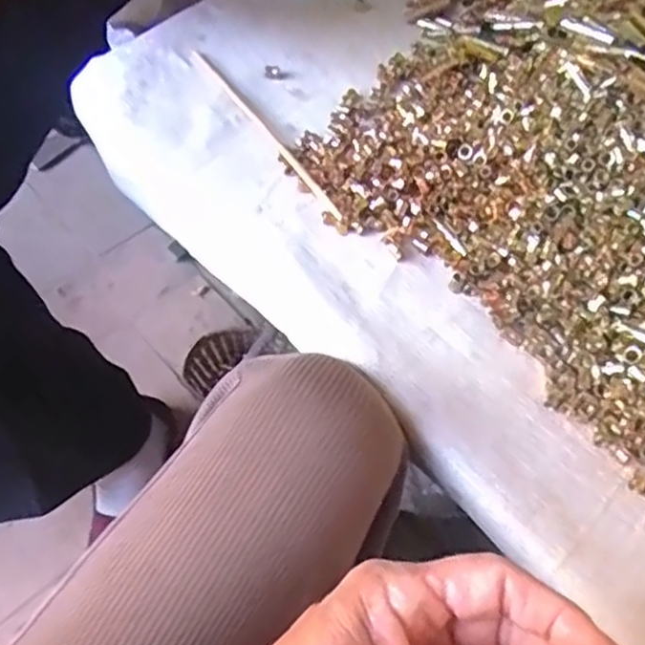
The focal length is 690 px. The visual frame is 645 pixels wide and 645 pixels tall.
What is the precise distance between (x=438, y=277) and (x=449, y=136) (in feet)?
0.33

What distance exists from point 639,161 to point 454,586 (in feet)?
1.01

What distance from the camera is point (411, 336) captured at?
1.387ft

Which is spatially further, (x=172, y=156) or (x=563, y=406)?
(x=172, y=156)

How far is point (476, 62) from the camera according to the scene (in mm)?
546

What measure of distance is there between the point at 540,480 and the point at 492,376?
0.07 m

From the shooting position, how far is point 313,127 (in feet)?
1.69

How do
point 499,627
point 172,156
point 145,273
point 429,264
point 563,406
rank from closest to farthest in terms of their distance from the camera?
point 499,627
point 563,406
point 429,264
point 172,156
point 145,273

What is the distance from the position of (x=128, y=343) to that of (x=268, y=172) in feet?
1.65

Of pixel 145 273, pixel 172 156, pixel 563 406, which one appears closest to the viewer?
pixel 563 406

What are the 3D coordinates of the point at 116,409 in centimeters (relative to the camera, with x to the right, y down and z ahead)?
(-20.2, 8.5, 67.8)

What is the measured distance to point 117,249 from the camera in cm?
99.0

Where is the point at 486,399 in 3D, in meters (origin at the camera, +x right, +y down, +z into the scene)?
(0.095, 0.045, 0.400)

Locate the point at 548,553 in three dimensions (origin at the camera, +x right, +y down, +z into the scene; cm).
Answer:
(11.4, 11.7, 35.3)

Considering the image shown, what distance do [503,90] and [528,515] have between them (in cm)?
32.1

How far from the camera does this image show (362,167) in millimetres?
472

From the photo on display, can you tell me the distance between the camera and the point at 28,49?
1.961ft

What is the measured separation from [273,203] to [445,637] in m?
0.31

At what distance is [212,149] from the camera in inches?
19.97

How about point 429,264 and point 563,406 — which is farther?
point 429,264

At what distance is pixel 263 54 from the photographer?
0.56 metres

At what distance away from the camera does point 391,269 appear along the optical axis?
449mm
